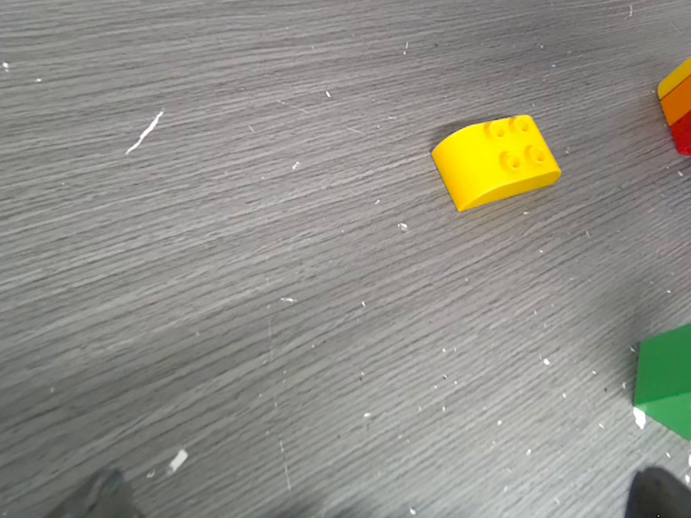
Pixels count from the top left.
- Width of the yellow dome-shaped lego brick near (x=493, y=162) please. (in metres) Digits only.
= 0.03
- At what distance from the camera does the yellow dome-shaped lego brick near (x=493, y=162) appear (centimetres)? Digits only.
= 24
